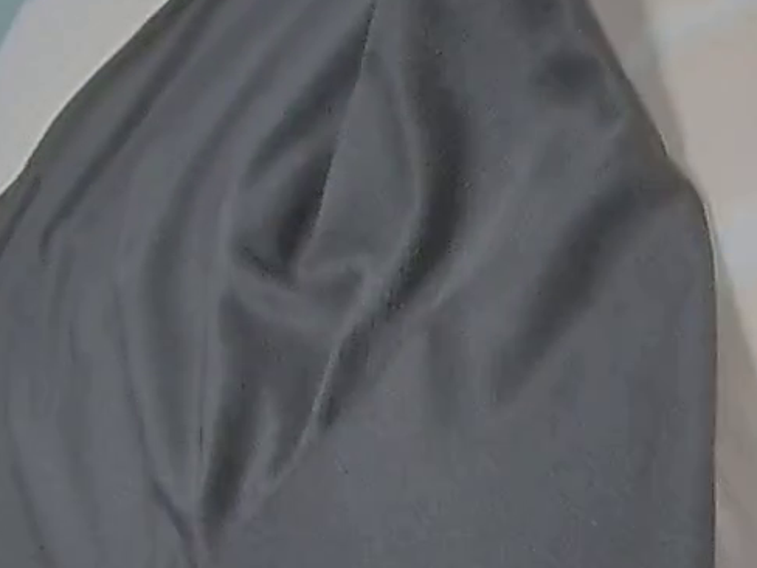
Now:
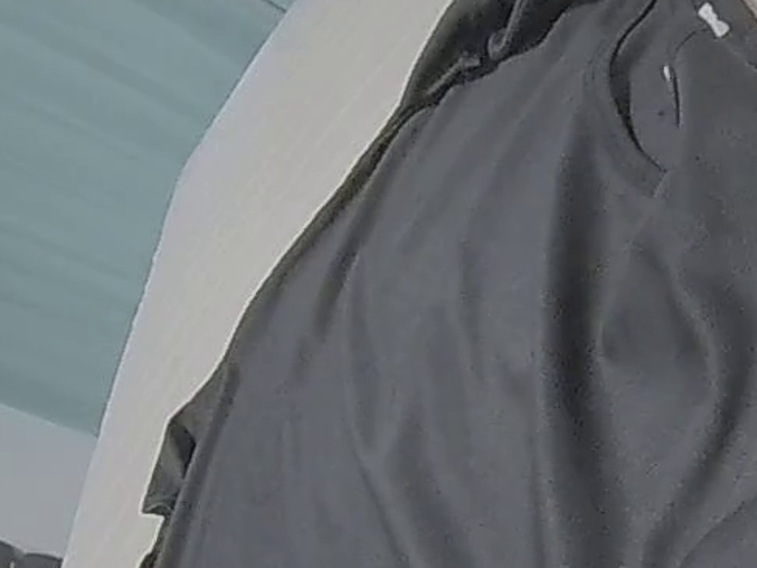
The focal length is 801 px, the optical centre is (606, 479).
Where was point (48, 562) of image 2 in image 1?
out of view
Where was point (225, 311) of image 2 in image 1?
[35, 129]
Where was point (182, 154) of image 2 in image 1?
out of view
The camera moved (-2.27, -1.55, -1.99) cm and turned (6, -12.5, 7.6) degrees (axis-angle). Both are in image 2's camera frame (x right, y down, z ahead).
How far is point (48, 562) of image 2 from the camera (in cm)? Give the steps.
Match in image 1: out of view, so can't triangulate
Depth by eye ≈ 215.7 cm
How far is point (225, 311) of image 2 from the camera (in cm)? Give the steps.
Match in image 1: (35, 129)
Lens distortion: too large to triangulate
Depth by eye ≈ 66.7 cm
